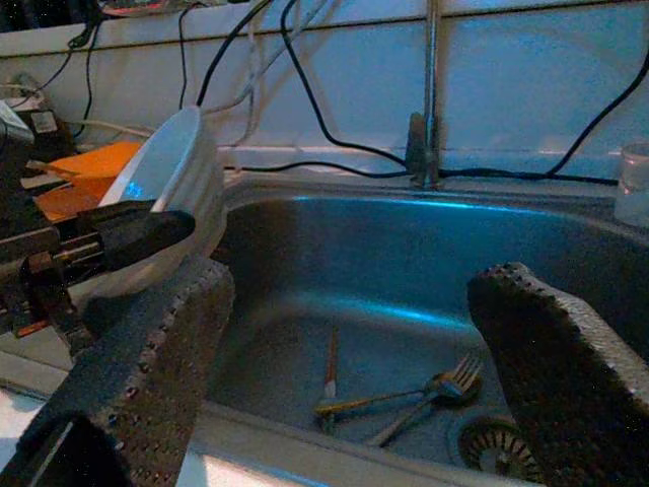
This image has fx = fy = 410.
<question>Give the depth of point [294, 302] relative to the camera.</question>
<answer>56.3 cm</answer>
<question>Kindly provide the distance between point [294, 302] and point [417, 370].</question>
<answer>18.8 cm</answer>
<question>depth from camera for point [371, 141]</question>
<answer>56.8 cm</answer>
